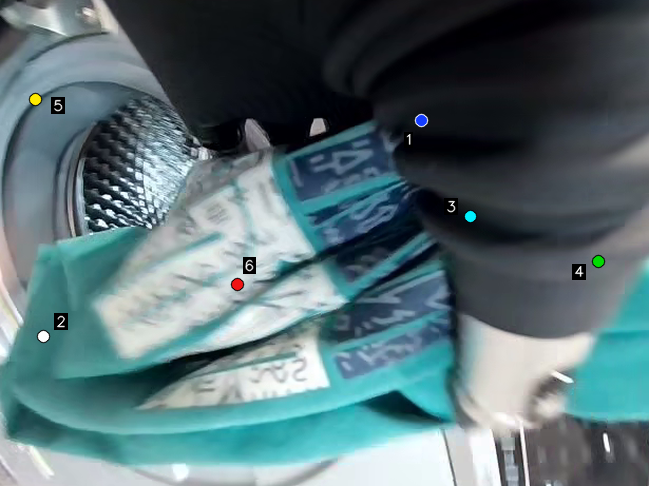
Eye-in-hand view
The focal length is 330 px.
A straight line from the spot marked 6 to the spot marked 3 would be 6.5 centimetres long.
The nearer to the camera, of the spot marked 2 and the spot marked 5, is the spot marked 2.
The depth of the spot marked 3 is 7.0 centimetres.
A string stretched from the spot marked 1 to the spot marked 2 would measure 15.5 centimetres.
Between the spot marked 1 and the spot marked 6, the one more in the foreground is the spot marked 1.
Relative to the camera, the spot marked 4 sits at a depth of 6.1 centimetres.
